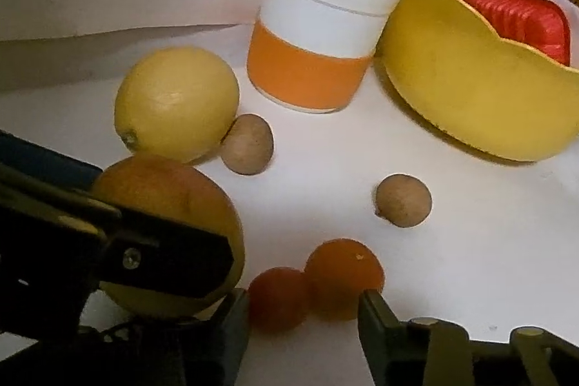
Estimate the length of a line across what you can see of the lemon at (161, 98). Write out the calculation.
Physical size ~ 5.5 cm
Edges: (118, 89), (235, 114)
Apparent size = sqrt((235 - 118)**2 + (114 - 89)**2) = 120 px
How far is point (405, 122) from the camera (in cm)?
34.4
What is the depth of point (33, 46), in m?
0.226
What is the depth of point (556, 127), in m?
0.293
